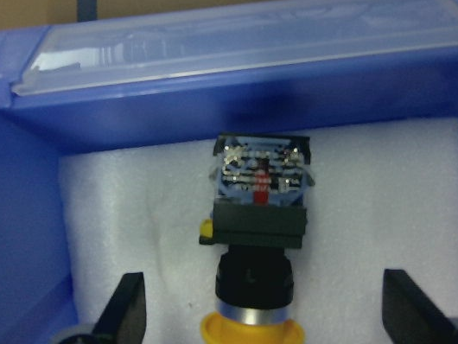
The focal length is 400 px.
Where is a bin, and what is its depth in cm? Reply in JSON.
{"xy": [41, 93], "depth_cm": 15.6}
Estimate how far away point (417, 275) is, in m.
0.20
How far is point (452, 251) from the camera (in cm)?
19.7
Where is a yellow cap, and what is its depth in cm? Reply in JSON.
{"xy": [219, 330], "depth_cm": 17.6}
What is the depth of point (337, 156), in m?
0.20
